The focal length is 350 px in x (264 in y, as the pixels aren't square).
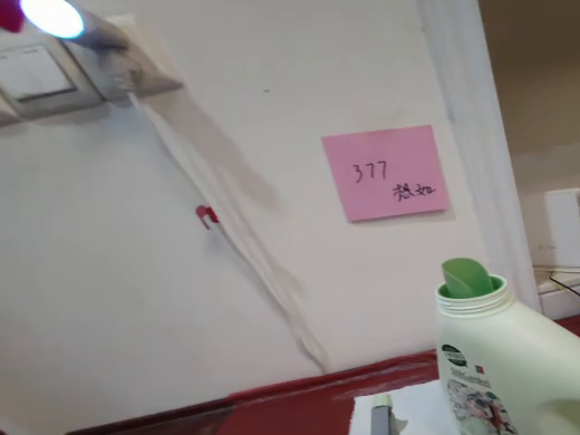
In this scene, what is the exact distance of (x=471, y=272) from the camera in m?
0.24

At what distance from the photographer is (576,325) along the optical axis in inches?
16.33

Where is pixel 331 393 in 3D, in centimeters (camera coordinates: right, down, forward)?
(5.0, 36.1, 51.3)

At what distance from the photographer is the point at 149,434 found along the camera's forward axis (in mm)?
589

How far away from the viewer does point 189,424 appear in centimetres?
57.8

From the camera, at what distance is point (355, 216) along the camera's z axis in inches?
19.43

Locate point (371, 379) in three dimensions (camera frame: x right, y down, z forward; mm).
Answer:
(112, 335, 504)

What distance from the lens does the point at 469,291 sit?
8.83 inches

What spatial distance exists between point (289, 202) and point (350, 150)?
0.389 ft

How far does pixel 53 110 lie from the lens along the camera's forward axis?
0.54 meters

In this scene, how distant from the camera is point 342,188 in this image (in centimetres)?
49.0

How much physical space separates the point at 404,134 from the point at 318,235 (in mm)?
206

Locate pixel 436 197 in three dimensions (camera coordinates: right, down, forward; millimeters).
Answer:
(189, -42, 457)

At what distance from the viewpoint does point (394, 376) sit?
48.5 centimetres
